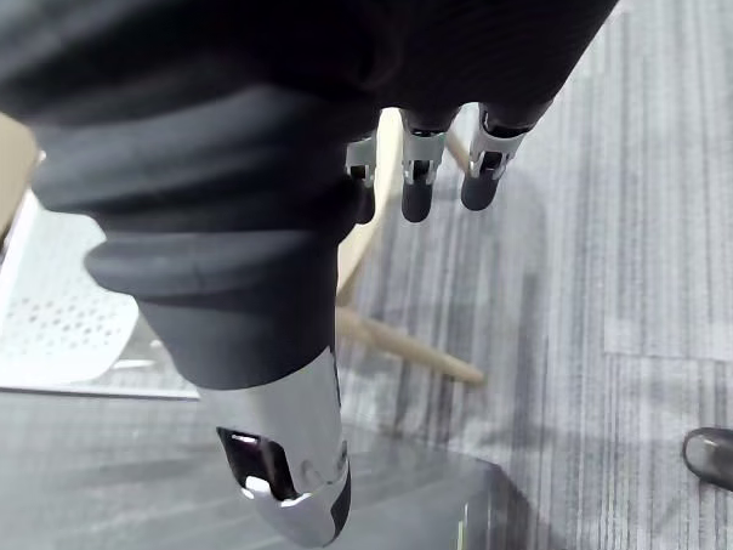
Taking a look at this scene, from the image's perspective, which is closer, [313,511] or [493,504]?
[313,511]

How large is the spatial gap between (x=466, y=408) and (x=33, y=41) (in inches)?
27.51

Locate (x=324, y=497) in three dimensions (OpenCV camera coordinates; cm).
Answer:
(-1.0, 5.1, 8.1)

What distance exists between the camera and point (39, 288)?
1.020 ft

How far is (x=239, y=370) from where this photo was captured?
2.40 inches

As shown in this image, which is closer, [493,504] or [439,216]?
[493,504]

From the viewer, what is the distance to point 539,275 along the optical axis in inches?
25.47

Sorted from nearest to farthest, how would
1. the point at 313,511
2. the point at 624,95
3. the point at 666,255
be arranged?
1. the point at 313,511
2. the point at 666,255
3. the point at 624,95

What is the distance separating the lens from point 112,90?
4.2 cm

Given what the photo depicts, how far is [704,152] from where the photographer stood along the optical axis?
565mm

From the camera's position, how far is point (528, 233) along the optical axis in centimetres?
68.1

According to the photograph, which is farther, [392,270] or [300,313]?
[392,270]

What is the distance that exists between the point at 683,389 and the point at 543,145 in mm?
472

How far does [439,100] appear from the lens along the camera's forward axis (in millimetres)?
73

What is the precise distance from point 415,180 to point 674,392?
1.851 ft

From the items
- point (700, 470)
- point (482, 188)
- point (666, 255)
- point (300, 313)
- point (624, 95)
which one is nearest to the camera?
point (300, 313)

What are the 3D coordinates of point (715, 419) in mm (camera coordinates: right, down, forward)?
(453, 188, 466)

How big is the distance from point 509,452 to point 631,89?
65.7cm

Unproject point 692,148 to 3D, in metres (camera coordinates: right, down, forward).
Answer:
(0.504, -0.195, 0.576)

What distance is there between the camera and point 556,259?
0.638 m

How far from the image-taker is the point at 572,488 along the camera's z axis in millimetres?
527

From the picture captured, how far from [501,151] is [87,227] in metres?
0.374

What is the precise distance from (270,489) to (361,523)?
22.4 cm
